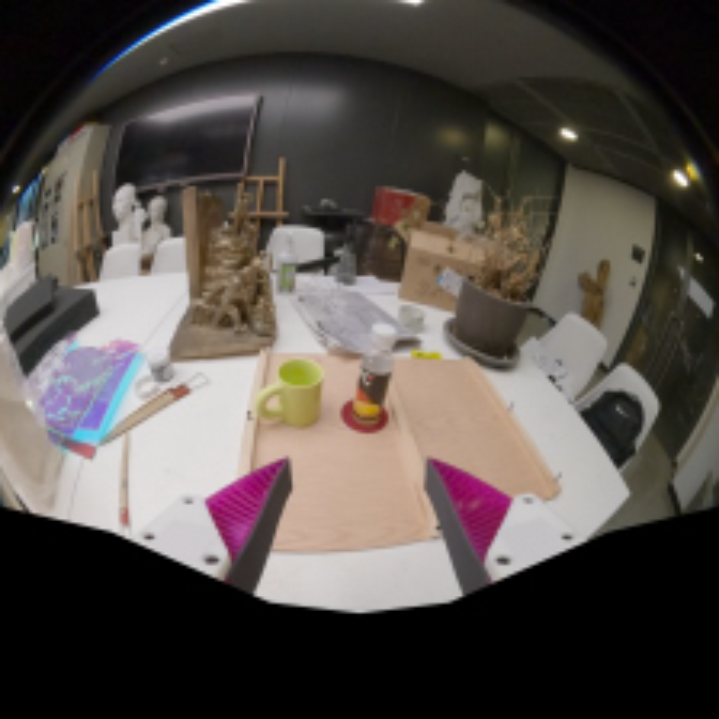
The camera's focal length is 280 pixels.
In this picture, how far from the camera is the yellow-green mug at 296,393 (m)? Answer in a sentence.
The yellow-green mug at 296,393 sits 0.429 m from the camera.
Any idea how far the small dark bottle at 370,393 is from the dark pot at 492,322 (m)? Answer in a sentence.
A string stretched from the small dark bottle at 370,393 to the dark pot at 492,322 would measure 0.449 m.
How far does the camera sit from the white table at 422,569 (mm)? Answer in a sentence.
The white table at 422,569 is at a depth of 291 mm.
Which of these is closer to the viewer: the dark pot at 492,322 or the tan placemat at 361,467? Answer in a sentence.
Between the dark pot at 492,322 and the tan placemat at 361,467, the one more in the foreground is the tan placemat.
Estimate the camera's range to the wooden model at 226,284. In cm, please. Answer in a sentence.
The wooden model at 226,284 has a depth from the camera of 64.4 cm.
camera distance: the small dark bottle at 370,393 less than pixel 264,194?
yes
